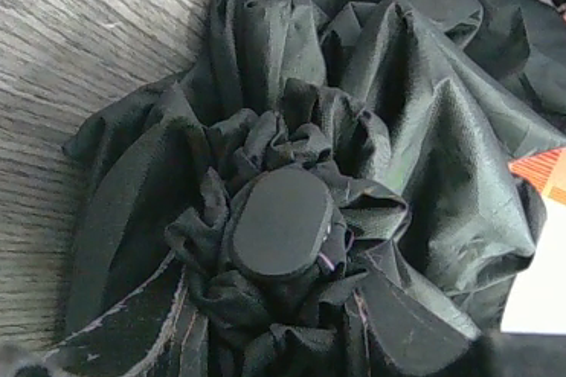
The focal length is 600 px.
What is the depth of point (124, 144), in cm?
13.6
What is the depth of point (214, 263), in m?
0.110
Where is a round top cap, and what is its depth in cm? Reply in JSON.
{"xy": [276, 222], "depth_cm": 10.5}
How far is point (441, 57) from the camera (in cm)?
16.0
